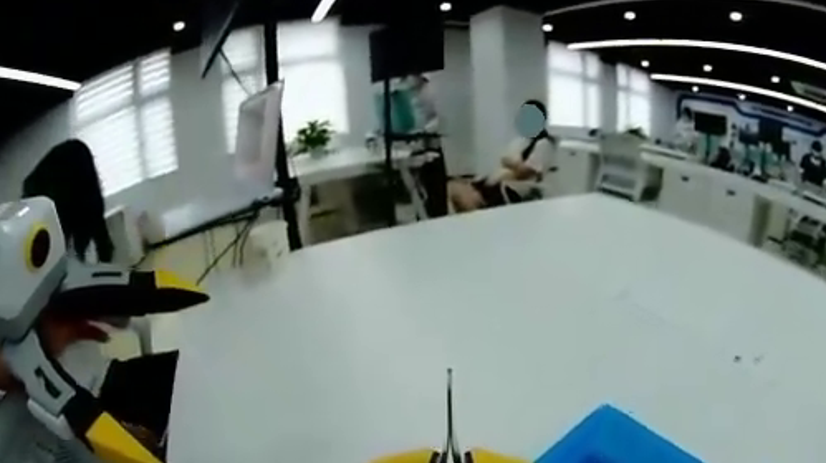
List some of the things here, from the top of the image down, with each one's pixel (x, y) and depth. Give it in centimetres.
1. black monitor: [413, 48], 152.7 cm
2. black monitor: [707, 124], 369.1 cm
3. green potted plant: [315, 138], 271.0 cm
4. white office cabinet: [575, 174], 288.1 cm
5. gray mesh chair: [621, 174], 254.2 cm
6. white office cabinet: [682, 195], 209.8 cm
7. white office cabinet: [732, 207], 176.7 cm

